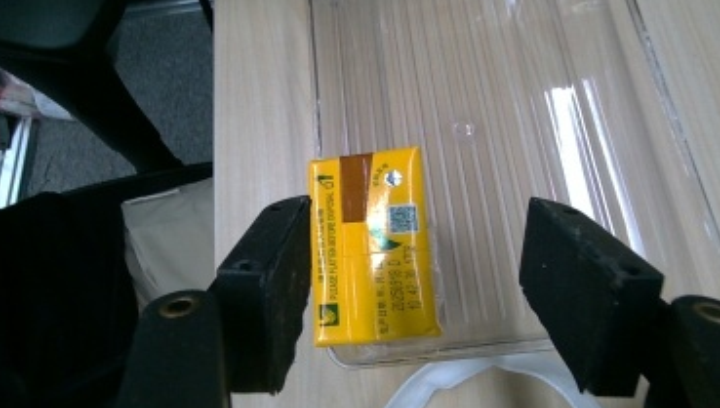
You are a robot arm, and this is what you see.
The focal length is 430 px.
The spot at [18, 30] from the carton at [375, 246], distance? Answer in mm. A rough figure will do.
303 millimeters.
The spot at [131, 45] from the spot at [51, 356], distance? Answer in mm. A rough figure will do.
1068 millimeters.
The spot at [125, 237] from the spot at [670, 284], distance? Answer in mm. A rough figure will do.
407 millimeters.
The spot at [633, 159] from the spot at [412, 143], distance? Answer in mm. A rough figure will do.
133 millimeters.
